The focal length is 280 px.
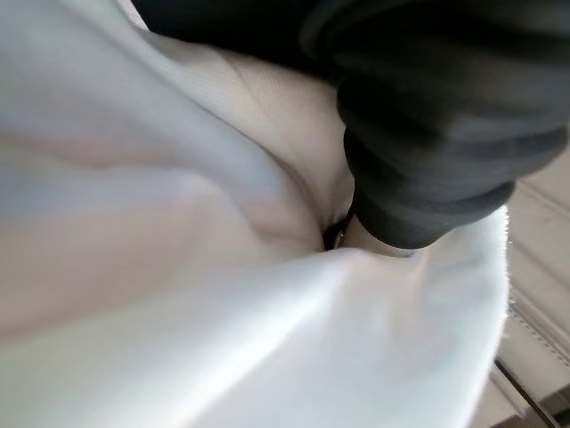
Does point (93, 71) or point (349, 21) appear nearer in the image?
point (349, 21)

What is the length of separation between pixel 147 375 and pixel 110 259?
0.041 metres

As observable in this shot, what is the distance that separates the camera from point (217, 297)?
92 millimetres

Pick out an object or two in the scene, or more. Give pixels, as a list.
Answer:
- white garment (223, 268)

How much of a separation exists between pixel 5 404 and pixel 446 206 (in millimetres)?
155

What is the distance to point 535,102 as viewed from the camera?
5.7 cm

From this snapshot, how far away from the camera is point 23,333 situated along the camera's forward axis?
0.079m

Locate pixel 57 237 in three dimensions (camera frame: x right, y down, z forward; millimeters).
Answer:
(-76, 2, 91)

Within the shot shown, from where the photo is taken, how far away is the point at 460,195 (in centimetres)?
8.2

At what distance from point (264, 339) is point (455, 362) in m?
0.067

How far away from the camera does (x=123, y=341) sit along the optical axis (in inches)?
3.19

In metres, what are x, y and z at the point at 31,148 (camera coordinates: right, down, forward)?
(-0.091, -0.028, 0.097)

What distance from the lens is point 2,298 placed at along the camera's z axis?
0.277 feet

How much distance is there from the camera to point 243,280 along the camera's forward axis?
9.7 cm

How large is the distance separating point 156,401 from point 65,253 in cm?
5.6

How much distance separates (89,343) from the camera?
8.0cm
